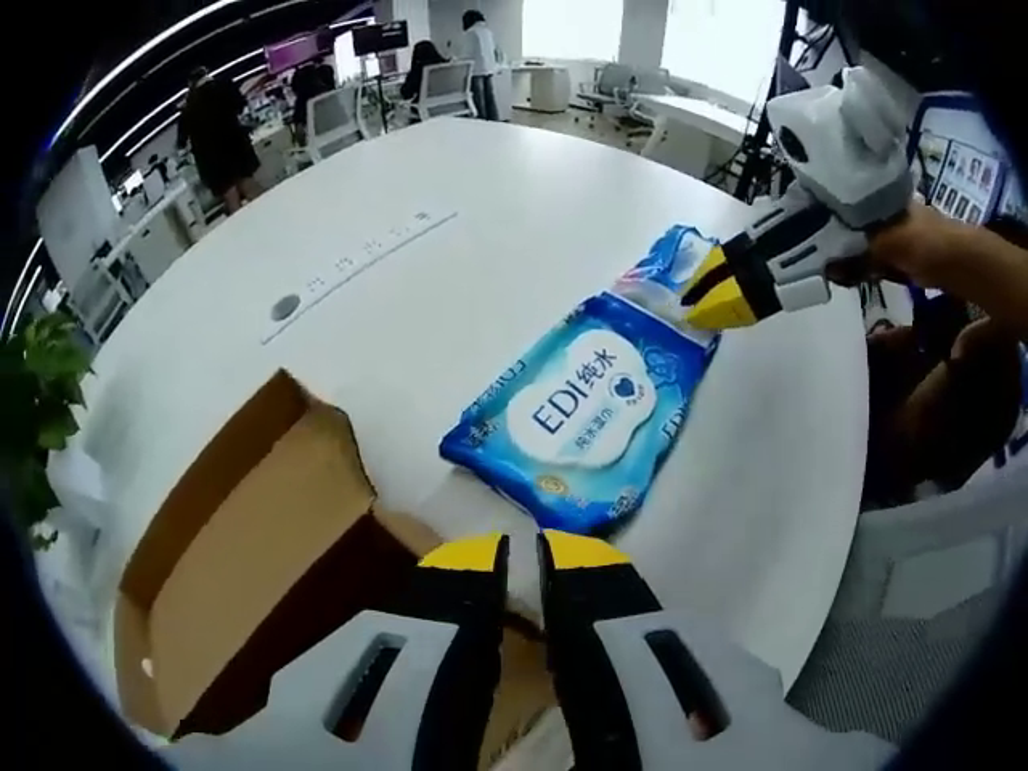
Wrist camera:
[request] To get to the white power strip, does the soft blue wipes packet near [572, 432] need to travel up or down in the frame?
[reply] Up.
[request] Left or right: which way does the soft blue wipes packet travel to reach the white power strip in this shot?
[reply] Left.
[request] Please say whether the soft blue wipes packet is narrow enough for gripper fingers that open to 0.2 metres.
[reply] Yes.
[request] Thinking about the white power strip, would the soft blue wipes packet need to go farther away from the camera or closer to the camera to end up in the same spot?
[reply] Farther.
